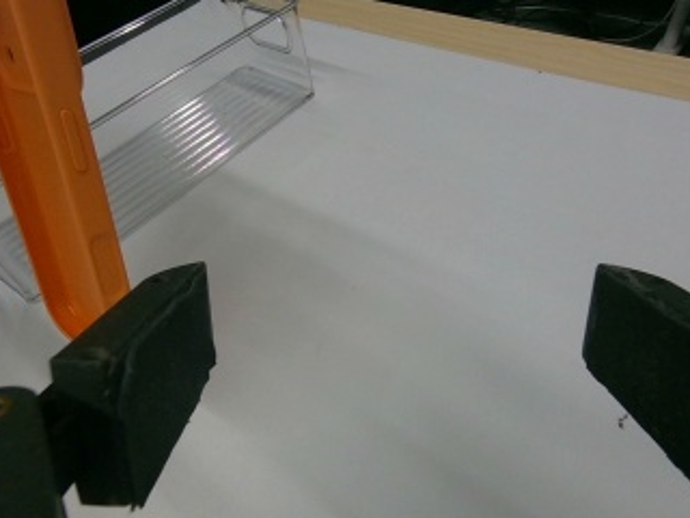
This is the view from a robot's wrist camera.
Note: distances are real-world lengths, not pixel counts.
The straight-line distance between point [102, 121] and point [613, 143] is 310 mm.
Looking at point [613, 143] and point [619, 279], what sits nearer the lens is point [619, 279].
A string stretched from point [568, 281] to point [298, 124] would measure 224 mm.
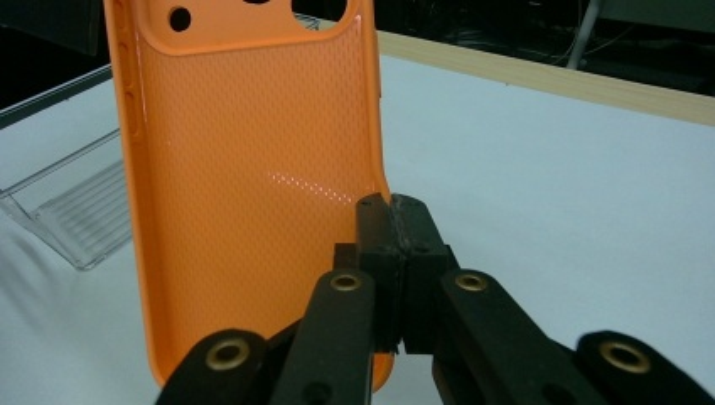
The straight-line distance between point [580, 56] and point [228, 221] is 1708 mm.
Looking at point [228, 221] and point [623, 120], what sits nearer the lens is point [228, 221].
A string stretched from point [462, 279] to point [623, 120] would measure 319 mm.
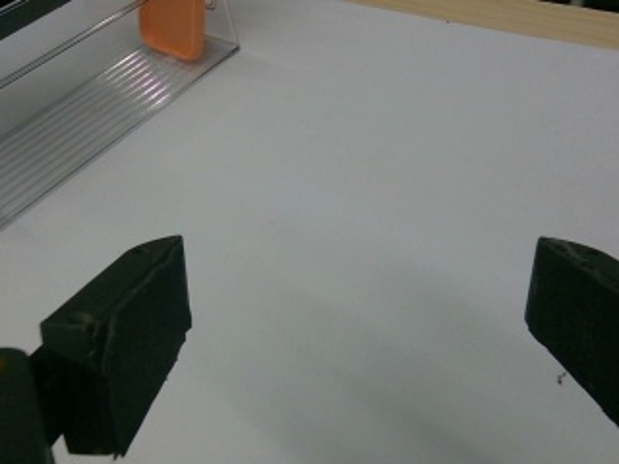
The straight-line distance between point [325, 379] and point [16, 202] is 243 mm.
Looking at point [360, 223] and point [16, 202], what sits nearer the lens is point [360, 223].
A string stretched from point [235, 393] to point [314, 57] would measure 266 mm.
